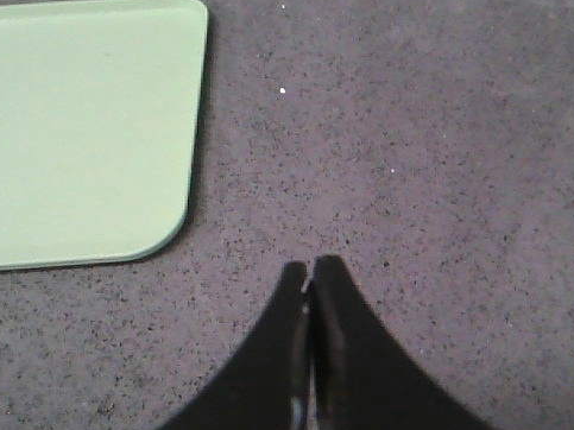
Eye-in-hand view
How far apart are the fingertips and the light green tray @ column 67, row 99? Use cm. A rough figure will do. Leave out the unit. 39
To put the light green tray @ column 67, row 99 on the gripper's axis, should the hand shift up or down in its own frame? down
